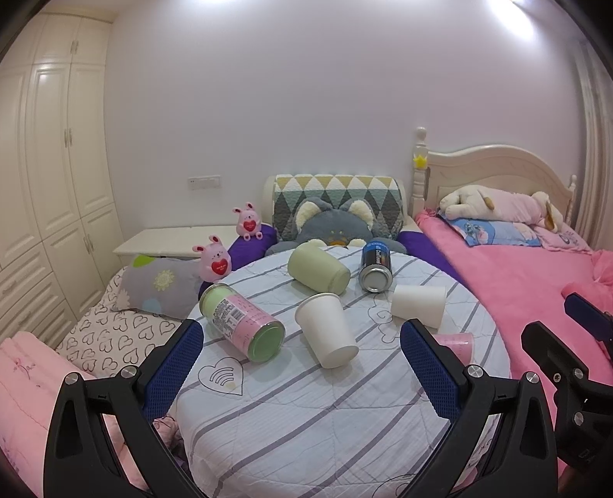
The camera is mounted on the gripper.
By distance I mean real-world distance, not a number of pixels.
[request] Length of the straight line joining the spot at column 324, row 97 and the spot at column 102, row 263? No need to be exact. Reply in plain English.
[reply] Approximately 77 inches.
[request] Looking at this photo, what's the depth of the spot at column 176, row 199? No need to be exact. Reply in plain English.
[reply] Maybe 56 inches.
[request] Let me check the distance from the spot at column 108, row 228 to the spot at column 448, row 125. No need to be exact. Reply in plain English.
[reply] About 98 inches apart.
